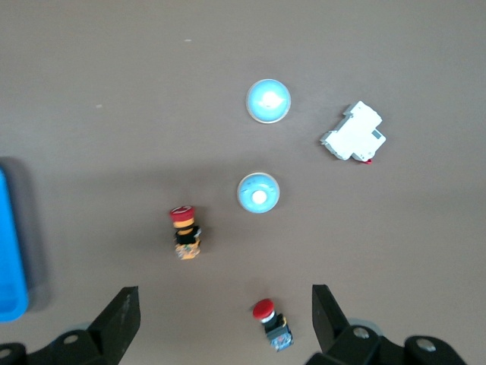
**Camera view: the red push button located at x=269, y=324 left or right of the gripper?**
right

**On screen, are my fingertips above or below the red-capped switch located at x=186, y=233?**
below

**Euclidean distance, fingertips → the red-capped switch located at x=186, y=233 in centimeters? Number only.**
30.0

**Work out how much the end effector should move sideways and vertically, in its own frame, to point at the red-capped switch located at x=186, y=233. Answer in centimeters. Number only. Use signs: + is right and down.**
-7.6, 4.9

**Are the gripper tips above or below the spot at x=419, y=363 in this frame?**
above

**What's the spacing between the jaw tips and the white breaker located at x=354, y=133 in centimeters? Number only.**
32.9

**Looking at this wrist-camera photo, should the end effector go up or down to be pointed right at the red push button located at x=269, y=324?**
down

